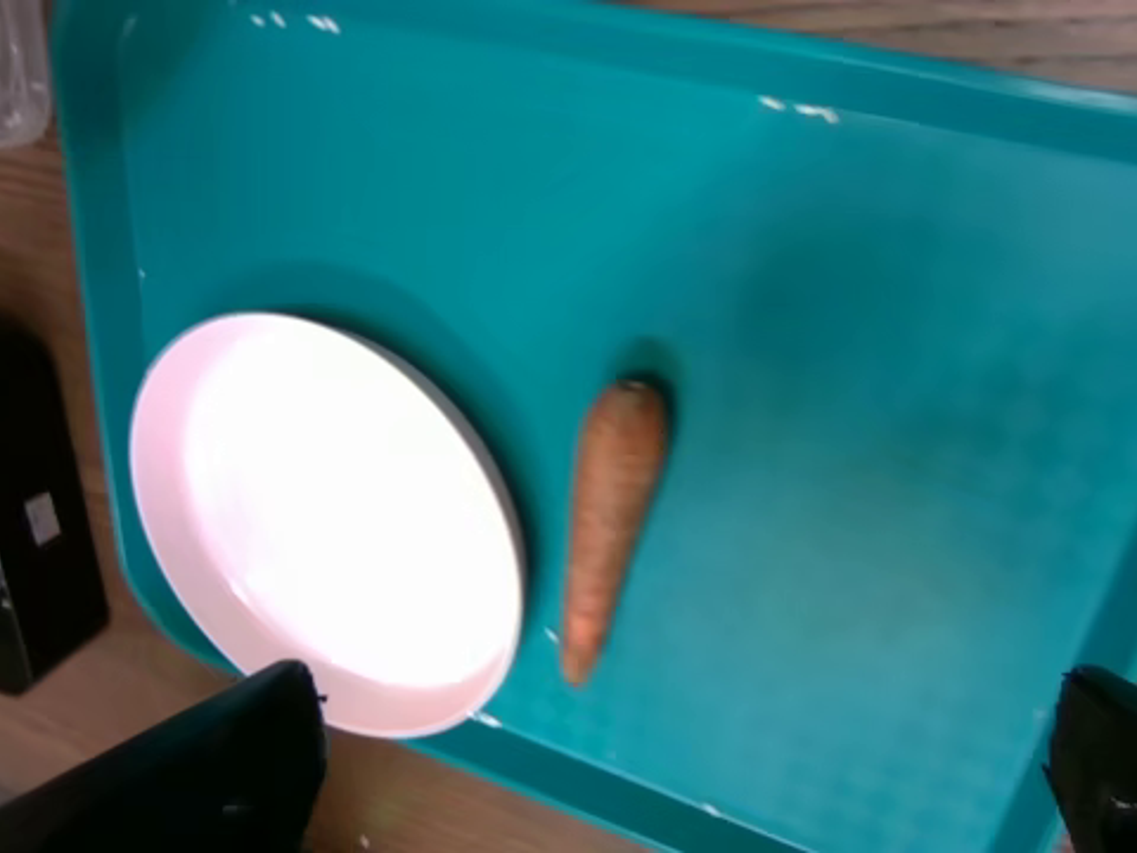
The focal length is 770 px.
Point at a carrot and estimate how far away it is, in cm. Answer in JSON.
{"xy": [626, 427], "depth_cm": 24.6}
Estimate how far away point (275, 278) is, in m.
0.298
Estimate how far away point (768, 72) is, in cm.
21.9
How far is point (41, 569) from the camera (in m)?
0.367
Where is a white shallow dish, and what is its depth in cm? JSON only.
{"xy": [320, 494], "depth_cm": 32.2}
